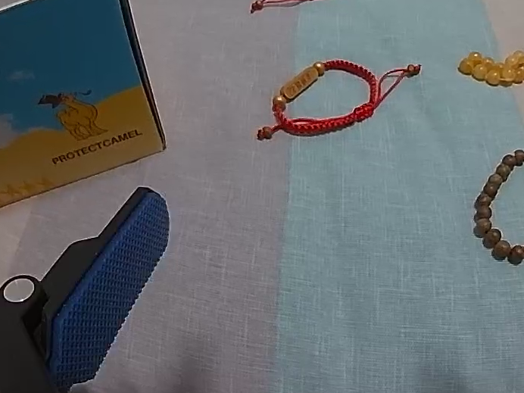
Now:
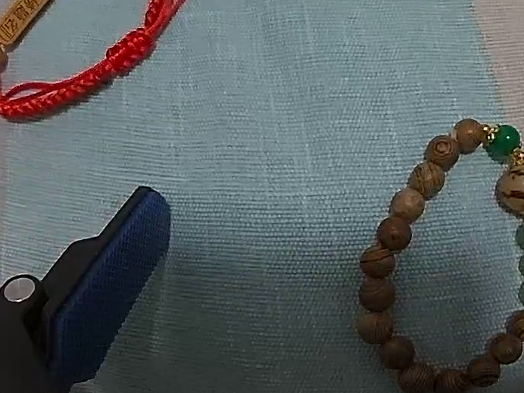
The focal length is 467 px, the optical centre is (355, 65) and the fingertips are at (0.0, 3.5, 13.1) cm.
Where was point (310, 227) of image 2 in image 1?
[453, 188]
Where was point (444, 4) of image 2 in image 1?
[507, 110]
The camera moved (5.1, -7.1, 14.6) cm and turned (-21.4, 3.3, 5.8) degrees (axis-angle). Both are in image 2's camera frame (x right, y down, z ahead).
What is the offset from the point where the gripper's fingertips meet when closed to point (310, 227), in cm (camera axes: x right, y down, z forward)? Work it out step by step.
Same point in image 1: (453, 188)
Lens distortion: small
Corrected for the turn = (453, 188) rotated by (21.4, -3.3, -5.8) degrees = (426, 2)
Shift in y = 2 − 227 = -225 px
Pixels from centre = 2 − 65 = -63 px
Depth = (focal length × move down − pixels from centre × move ahead) / shift = (467 × (-7.1) − (-63) × 14.6) / (-225) = (-3315.7 − (-919.8)) / (-225) = -2395.9 / (-225) = 10.6 cm
Right of the camera ≈ -1.1 cm
Down from the camera ≈ 3.9 cm
From the fingertips = (right, down, depth) − fingertips = (-1.1, 3.9, 10.6) − (0.0, 3.5, 13.1) = (-1.1, 0.4, -2.5) cm
If I closed now, would that point be between the fingertips? yes
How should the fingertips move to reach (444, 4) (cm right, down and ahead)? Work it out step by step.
Same point in image 1: (507, 110)
Lens distortion: small
Corrected for the turn = (507, 110) rotated by (21.4, -3.3, -5.8) degrees = (478, -82)
Shift in y = -82 − 4 = -86 px
Pixels from centre = -82 − 65 = -147 px
Depth = (focal length × move down − pixels from centre × move ahead) / shift = (467 × (-7.1) − (-147) × 14.6) / (-86) = (-3315.7 − (-2146.2)) / (-86) = -1169.5 / (-86) = 13.6 cm
Right of the camera = (x − centre x) × depth / focal length = (444 − 355) × 13.6 / 467 = 2.6 cm
Down from the camera = (y − centre y) × depth / focal length = (4 − 65) × 13.6 / 467 = -1.8 cm
From the fingertips = (right, down, depth) − fingertips = (2.6, -1.8, 13.6) − (0.0, 3.5, 13.1) = (2.6, -5.3, 0.5) cm
If I closed now, would that point be between the fingertips? no
